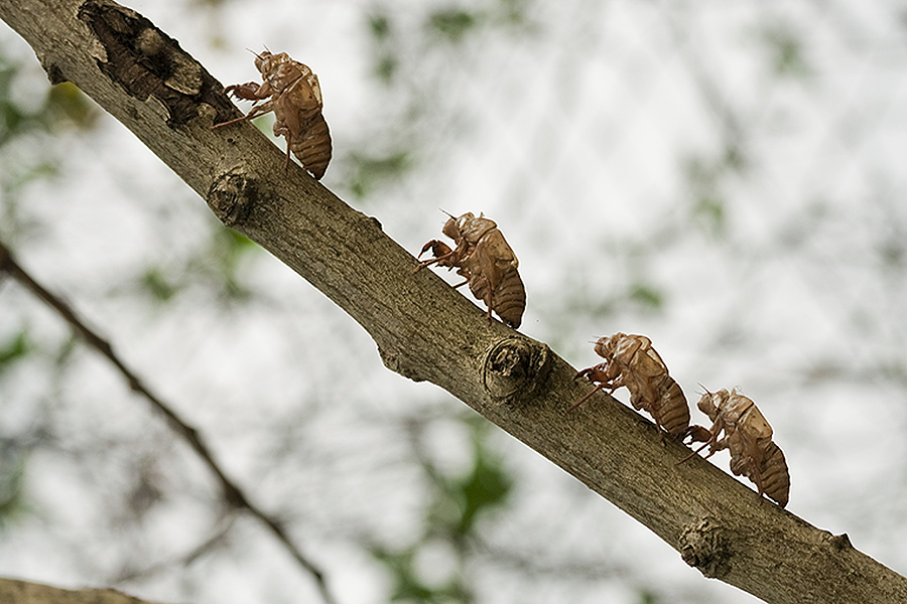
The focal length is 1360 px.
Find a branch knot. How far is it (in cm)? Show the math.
Position in the image: (515, 368)
Edge pixels: (486, 391), (546, 346)
Apparent span = sqrt((546 - 486)^2 + (391 - 346)^2) = 75 px
True span ≈ 1.7 cm
Depth = focal length * true span / apparent span = 1360 * 1.7 / 75 = 30.8 cm
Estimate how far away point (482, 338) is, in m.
0.316
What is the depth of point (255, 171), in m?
0.319
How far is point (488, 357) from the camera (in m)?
0.308
